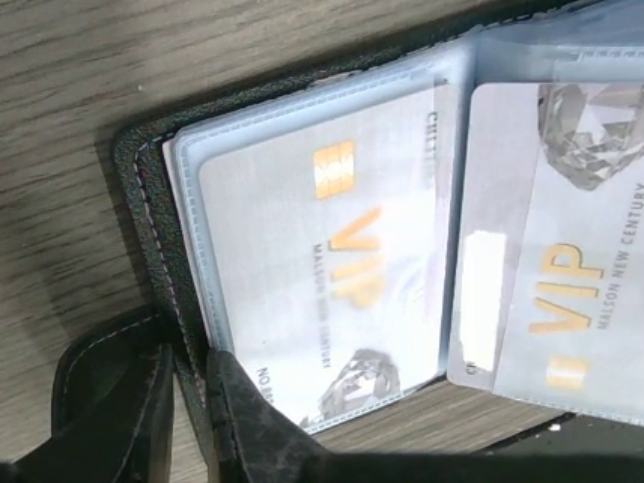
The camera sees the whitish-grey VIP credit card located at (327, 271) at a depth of 14.5 cm.
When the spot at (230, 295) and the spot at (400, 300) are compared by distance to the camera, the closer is the spot at (230, 295).
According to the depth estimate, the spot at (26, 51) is 10.1 cm from the camera.
